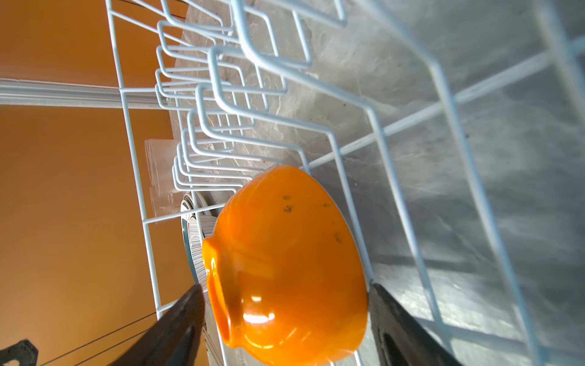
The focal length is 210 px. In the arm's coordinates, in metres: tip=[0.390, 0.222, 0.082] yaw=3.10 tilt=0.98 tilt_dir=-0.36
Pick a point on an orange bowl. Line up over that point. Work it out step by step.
Orange bowl: at (287, 281)
Spot straight below the gripper: (283, 294)
Error right in the image ≈ 0.006 m
Error up in the image ≈ 0.011 m
Image right, in the arm's axes = (cos(yaw), sin(yaw)) = (cos(3.10), sin(3.10)) = (-0.999, 0.042)
Image up, in the arm's axes = (-sin(yaw), cos(yaw)) = (-0.042, -0.999)
Move = error right × image right + error up × image up = 0.006 × (-0.999, 0.042) + 0.011 × (-0.042, -0.999) = (-0.006, -0.011) m
New position = tip + move = (0.390, 0.222) + (-0.006, -0.011) = (0.384, 0.211) m
Length of the move = √((-0.006)² + (-0.011)²) = 0.013 m
Lined up already (within 0.02 m)? 0.013 < 0.02, so yes
